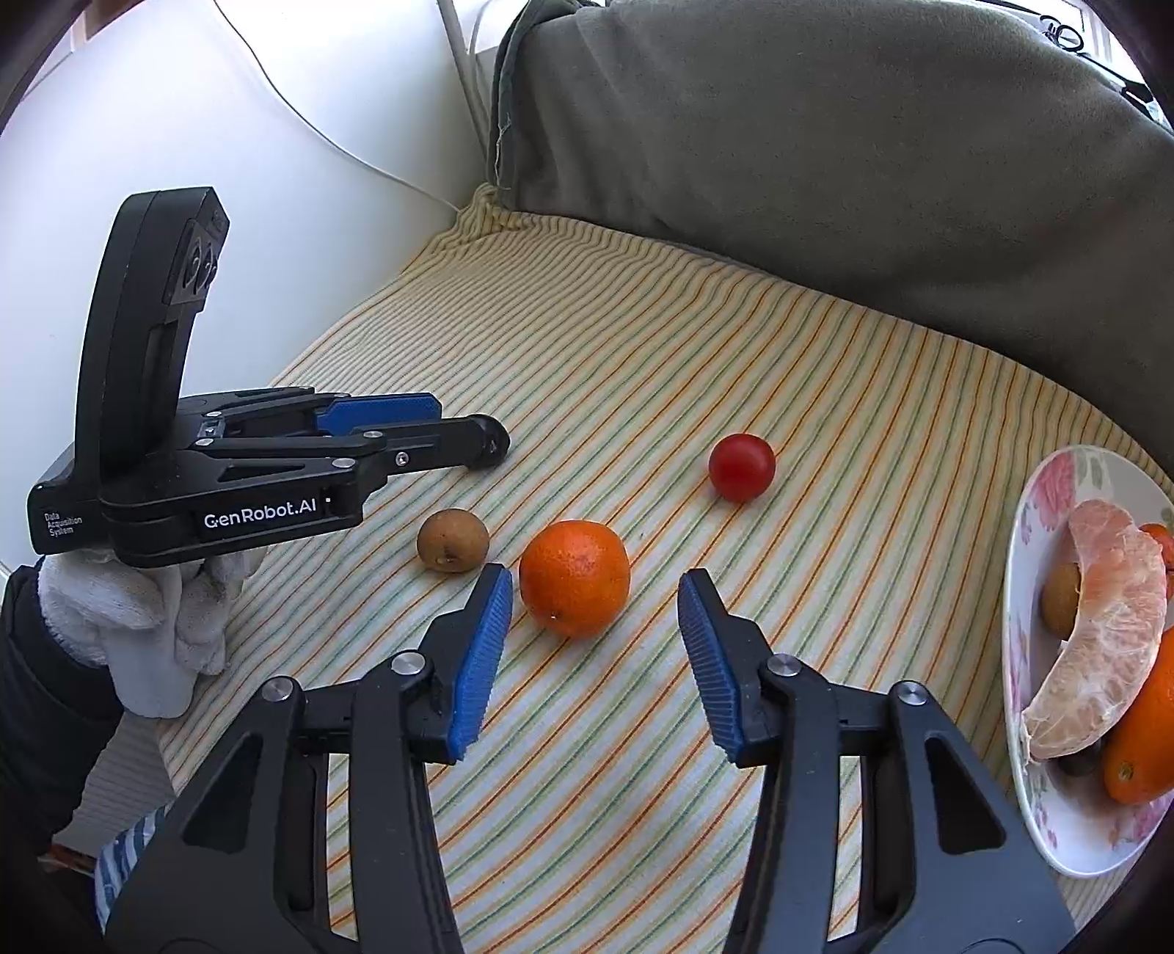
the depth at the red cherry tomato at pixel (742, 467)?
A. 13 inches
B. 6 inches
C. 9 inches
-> B
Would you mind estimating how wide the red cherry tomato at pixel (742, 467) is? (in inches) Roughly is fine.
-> 1 inch
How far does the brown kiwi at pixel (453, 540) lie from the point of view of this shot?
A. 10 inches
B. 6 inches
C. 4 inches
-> B
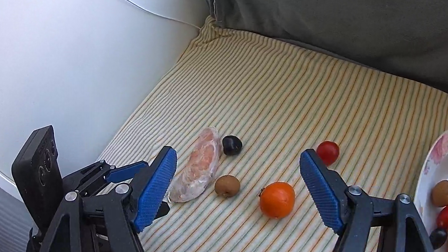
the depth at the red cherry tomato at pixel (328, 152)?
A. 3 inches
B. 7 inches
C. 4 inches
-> B
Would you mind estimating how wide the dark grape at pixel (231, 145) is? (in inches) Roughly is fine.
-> 1 inch
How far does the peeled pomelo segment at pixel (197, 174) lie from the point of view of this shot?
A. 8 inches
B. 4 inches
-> A
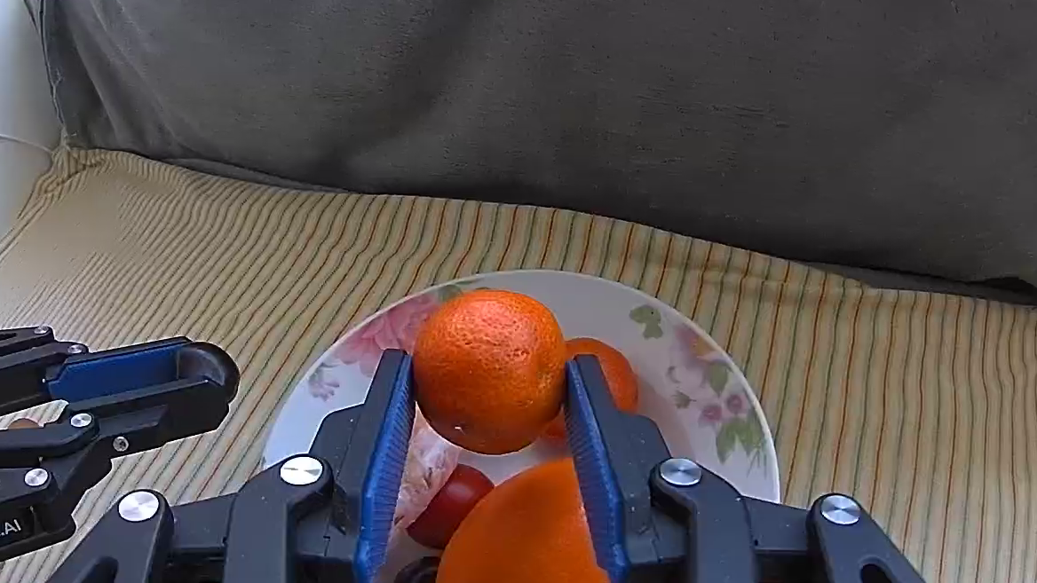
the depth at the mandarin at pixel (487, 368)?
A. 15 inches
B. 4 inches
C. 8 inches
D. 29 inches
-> B
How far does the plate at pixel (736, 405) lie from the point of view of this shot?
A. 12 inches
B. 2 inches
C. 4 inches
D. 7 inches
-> D
